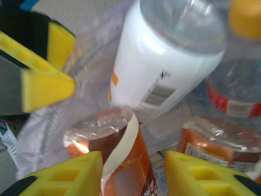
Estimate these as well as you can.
(1) How deep is the red-labelled bottle at (236, 102) relative to the fingertips, in the gripper's pointing direction?
Solution: Roughly 37 millimetres.
(2) How far must the fingertips go to be at the white bottle at (163, 69)?
Solution: Roughly 54 millimetres.
(3) Estimate the left/right move needed to align the gripper with the copper bottle at (122, 163).
Solution: 7 millimetres left.
(4) Give me the side offset to the red-labelled bottle at (236, 102), measured from the fingertips.
Solution: 77 millimetres right.
